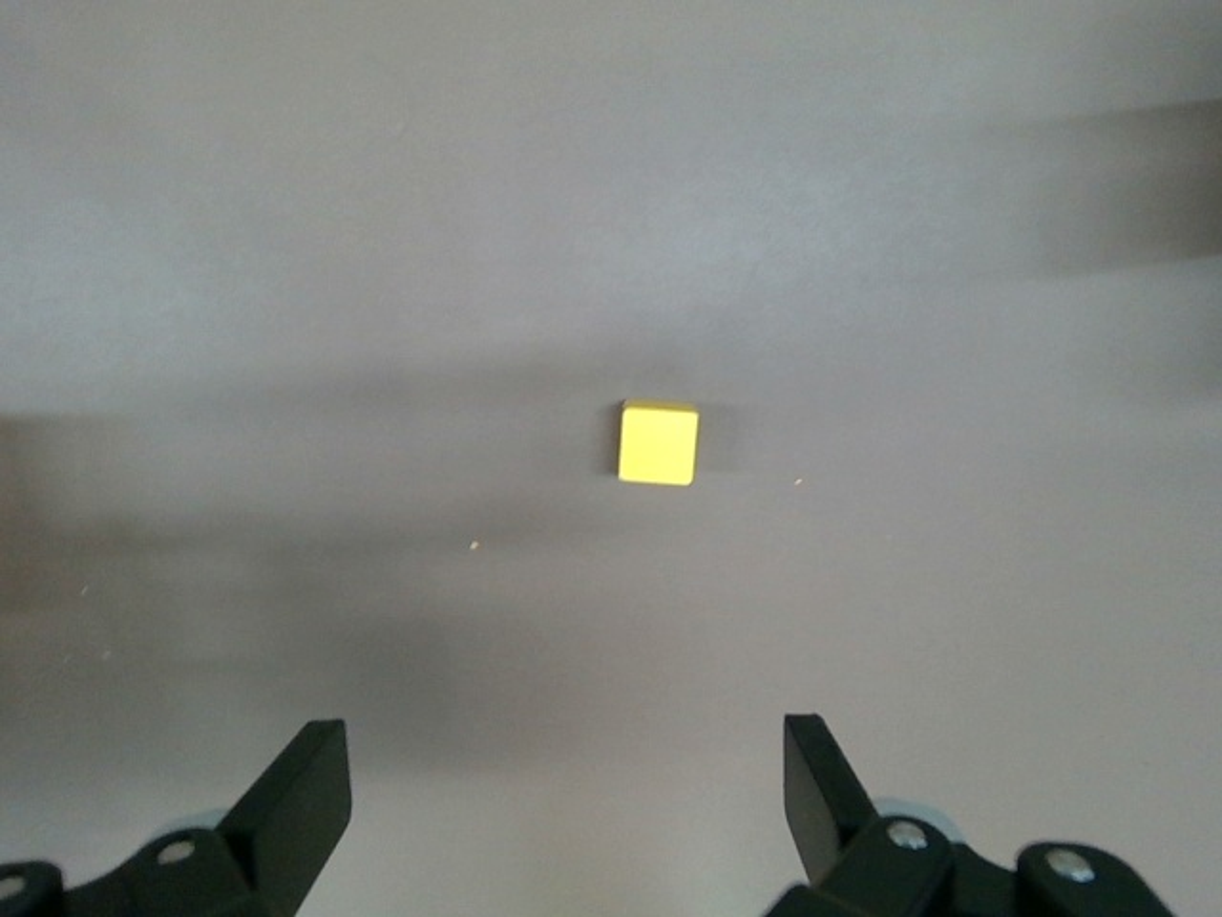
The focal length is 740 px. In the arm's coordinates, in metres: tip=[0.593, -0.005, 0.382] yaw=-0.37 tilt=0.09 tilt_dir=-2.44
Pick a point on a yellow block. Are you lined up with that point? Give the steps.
Yellow block: at (659, 442)
Spot straight below the gripper: (617, 449)
Gap right in the picture: about 0.028 m
Gap up in the picture: about 0.005 m
Picture right, in the arm's axes = (cos(yaw), sin(yaw)) = (cos(-0.37), sin(-0.37)) = (0.932, -0.362)
Picture up, in the arm's axes = (-sin(yaw), cos(yaw)) = (0.362, 0.932)
Move = gap right * picture right + gap up * picture up = 0.028 * (0.932, -0.362) + 0.005 * (0.362, 0.932) = (0.028, -0.005) m
New position = tip + move = (0.593, -0.005) + (0.028, -0.005) = (0.621, -0.010) m
Length of the move = sqrt(0.028^2 + (-0.005)^2) = 0.028 m
Lined up (within 0.02 m)? 0.028 >= 0.02, so no
